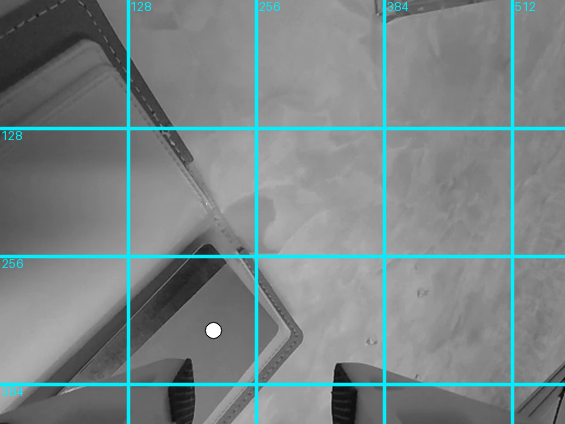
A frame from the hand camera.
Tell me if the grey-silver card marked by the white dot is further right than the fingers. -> No
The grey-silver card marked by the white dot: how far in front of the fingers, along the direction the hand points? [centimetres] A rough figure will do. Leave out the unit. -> 5
